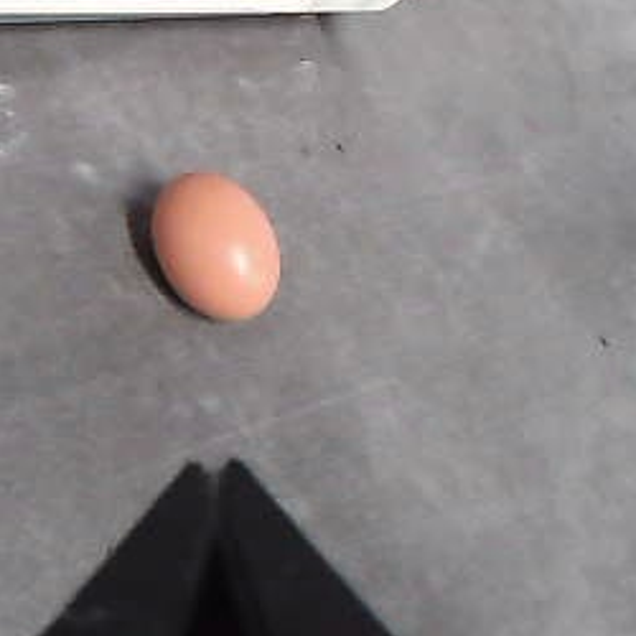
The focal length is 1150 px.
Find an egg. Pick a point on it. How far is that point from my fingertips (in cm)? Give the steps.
Where the fingertips would meet: pixel (226, 492), depth: about 12.3 cm
Egg: pixel (212, 227), depth: about 42.3 cm
Forward = object depth - fingertip depth = 42.3 - 12.3 = 30.0 cm
Right of the fingertips: about -0.3 cm
Down from the fingertips: about -2.5 cm
Straight-line distance = sqrt(forward^2 + right^2 + down^2) = sqrt(30.0^2 + (-0.3)^2 + (-2.5)^2) = 30.1 cm
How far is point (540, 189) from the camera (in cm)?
61.6
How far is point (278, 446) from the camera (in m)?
0.42
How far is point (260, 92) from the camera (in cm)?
53.0
